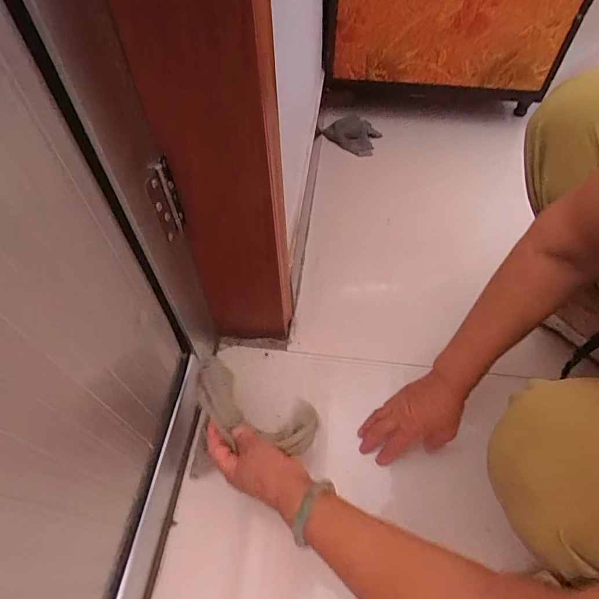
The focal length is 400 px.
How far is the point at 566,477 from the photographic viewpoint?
10.09 inches

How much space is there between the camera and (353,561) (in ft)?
1.13

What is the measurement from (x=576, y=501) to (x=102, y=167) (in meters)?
0.41

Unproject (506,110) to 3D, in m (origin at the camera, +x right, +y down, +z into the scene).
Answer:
(0.578, -0.528, 1.122)

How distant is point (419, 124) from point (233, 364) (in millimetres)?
843

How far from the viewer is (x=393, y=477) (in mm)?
574

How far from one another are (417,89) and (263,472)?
103.5 cm

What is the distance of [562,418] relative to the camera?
28.0 centimetres

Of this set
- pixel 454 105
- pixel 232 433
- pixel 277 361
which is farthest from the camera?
pixel 454 105

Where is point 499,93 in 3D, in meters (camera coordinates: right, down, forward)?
(0.496, -0.510, 0.993)

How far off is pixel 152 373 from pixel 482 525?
480 millimetres

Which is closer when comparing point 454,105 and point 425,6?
point 425,6

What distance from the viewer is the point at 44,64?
25.7 cm

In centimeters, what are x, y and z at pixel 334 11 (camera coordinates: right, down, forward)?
(7.8, -63.8, 88.8)

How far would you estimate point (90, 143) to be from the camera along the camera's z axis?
30.8cm

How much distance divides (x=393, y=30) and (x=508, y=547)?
1.00 m

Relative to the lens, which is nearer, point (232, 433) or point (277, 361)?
point (232, 433)

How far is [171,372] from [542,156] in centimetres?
53.1

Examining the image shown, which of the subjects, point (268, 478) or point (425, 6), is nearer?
point (268, 478)

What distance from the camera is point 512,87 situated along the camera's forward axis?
3.163ft

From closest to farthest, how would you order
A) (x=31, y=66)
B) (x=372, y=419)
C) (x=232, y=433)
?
1. (x=31, y=66)
2. (x=232, y=433)
3. (x=372, y=419)

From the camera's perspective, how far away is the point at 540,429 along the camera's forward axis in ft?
0.93

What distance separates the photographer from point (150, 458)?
500 mm
